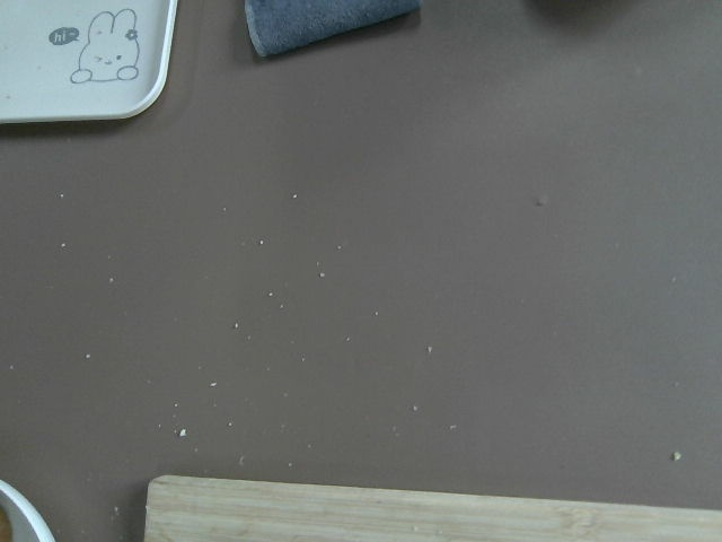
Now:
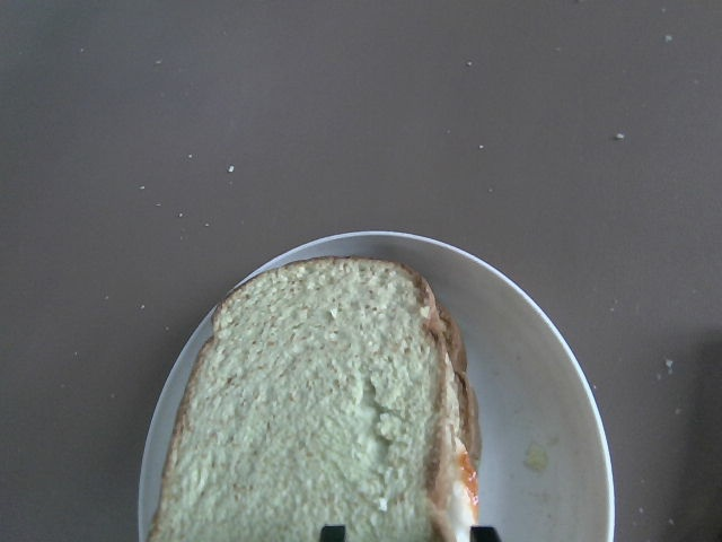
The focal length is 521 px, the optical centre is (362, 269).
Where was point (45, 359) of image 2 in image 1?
out of view
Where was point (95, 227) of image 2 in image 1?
out of view
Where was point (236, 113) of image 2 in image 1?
out of view
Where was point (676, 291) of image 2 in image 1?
[128, 448]
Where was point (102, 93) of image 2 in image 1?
out of view
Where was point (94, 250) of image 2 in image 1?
out of view
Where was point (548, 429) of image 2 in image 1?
out of view
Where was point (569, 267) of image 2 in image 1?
[74, 440]
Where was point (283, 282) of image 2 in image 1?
out of view
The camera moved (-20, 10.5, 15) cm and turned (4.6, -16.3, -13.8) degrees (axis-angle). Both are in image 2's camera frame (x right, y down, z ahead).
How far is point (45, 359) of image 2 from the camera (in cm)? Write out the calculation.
Same point in image 1: out of view, so can't triangulate
Estimated depth ≈ 33.8 cm
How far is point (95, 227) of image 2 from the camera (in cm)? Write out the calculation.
Same point in image 1: out of view, so can't triangulate
Estimated depth ≈ 36.4 cm
